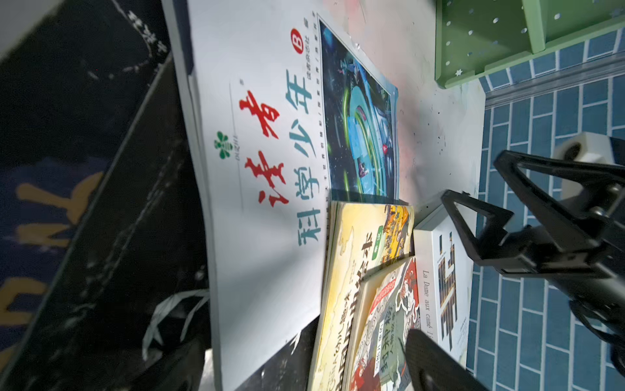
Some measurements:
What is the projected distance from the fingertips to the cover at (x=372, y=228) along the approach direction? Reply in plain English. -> The cover at (x=372, y=228) lies ahead of the gripper tips, along the gripper axis, by 10 centimeters.
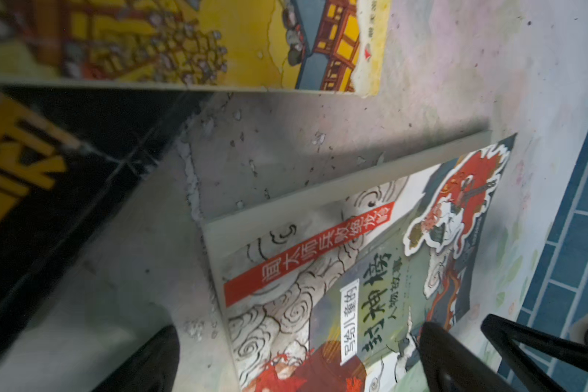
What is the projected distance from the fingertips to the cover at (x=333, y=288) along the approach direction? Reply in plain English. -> The cover at (x=333, y=288) lies ahead of the gripper tips, along the gripper axis, by 3 centimeters.
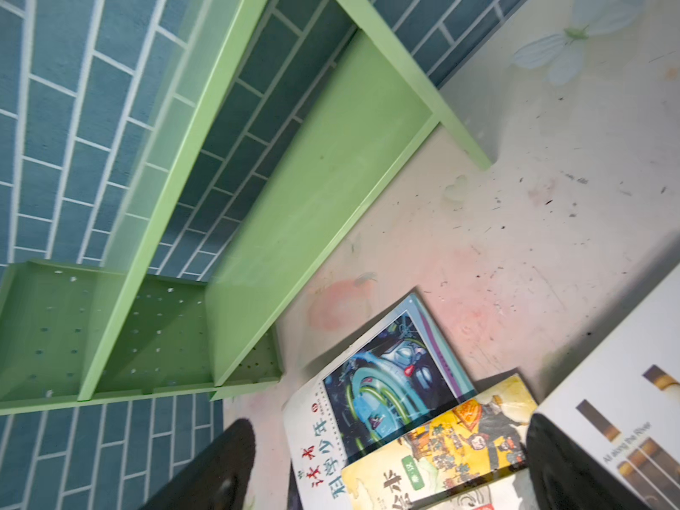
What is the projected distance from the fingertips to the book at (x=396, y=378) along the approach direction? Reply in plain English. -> The book at (x=396, y=378) lies ahead of the gripper tips, along the gripper axis, by 19 centimeters.
